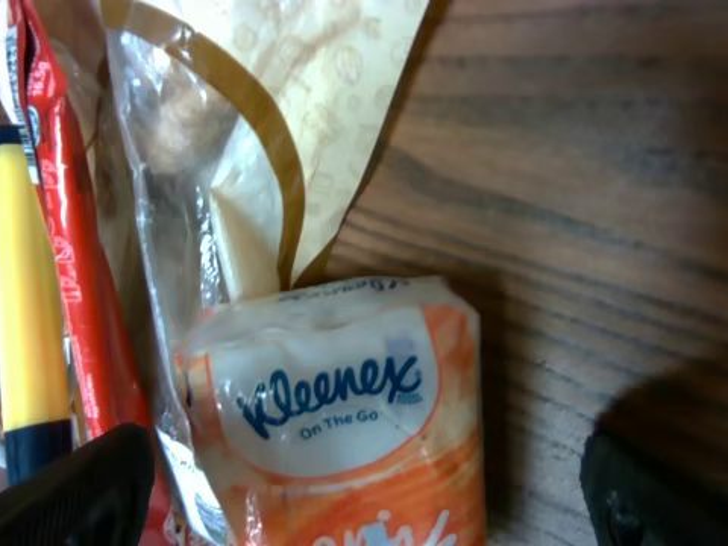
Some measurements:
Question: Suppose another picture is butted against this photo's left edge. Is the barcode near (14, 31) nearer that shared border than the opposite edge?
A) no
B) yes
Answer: B)

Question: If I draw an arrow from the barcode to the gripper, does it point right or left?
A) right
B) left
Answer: A)

